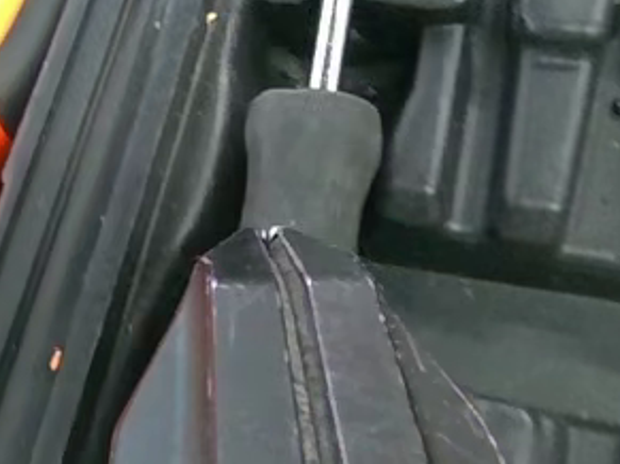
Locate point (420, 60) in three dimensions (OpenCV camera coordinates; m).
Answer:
(0.015, -0.025, 0.122)

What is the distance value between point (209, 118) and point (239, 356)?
0.184 feet

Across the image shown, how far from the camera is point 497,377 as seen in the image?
4.69 inches

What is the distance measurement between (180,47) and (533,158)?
50 millimetres

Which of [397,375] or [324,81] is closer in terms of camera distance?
[397,375]

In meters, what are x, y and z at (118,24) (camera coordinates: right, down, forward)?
(-0.027, -0.030, 0.117)

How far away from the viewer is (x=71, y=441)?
3.80 inches

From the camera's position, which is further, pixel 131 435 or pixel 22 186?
pixel 22 186

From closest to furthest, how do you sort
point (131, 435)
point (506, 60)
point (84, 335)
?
point (131, 435)
point (84, 335)
point (506, 60)

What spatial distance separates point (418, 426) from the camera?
6.5cm

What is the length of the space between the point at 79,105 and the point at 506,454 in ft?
0.232

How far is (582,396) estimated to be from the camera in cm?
11.8

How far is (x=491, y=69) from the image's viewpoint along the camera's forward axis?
0.121 meters

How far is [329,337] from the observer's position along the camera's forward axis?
6.8cm

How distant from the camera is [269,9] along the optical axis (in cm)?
12.6

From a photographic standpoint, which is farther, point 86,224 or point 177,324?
point 86,224

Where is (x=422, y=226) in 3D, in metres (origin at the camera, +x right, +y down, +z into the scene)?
(0.015, -0.001, 0.115)

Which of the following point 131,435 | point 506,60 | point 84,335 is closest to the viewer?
point 131,435

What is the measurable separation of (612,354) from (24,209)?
3.19 inches

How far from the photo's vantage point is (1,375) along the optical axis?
0.327 feet

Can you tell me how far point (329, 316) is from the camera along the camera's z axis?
7.0 cm

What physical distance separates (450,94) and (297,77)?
0.076 ft
